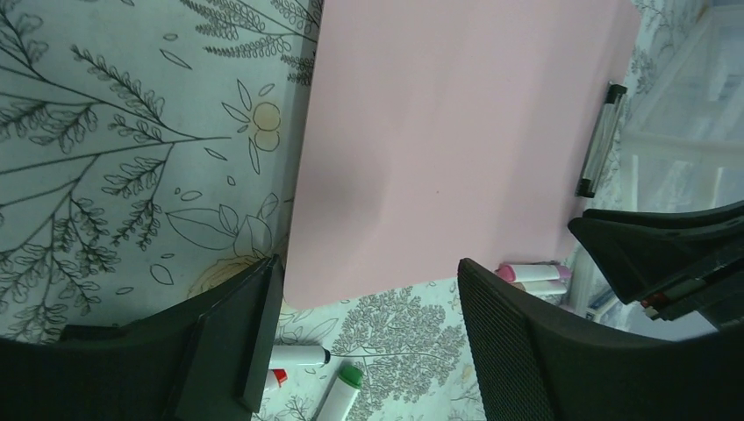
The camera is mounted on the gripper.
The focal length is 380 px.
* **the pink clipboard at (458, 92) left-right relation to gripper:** right
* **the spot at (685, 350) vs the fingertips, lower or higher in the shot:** lower
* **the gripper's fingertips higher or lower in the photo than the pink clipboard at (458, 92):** lower
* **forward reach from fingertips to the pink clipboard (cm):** 9.3
